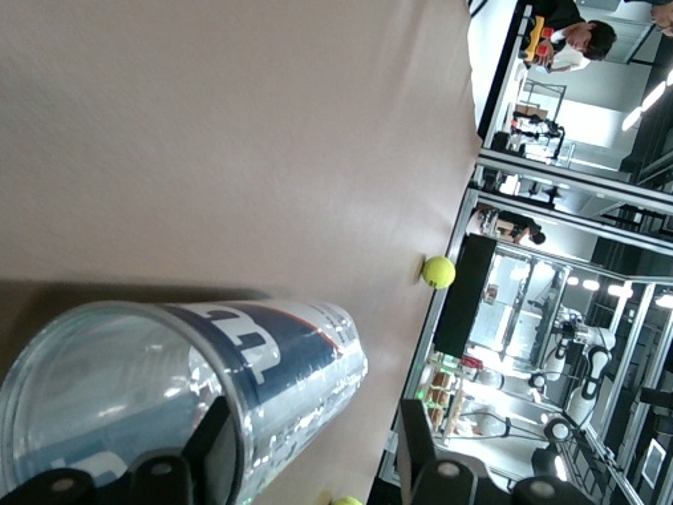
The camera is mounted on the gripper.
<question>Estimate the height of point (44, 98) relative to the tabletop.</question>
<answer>0 mm</answer>
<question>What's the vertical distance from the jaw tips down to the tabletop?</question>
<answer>89 mm</answer>
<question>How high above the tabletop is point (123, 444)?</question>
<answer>15 mm</answer>
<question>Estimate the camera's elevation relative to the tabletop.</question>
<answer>123 mm</answer>
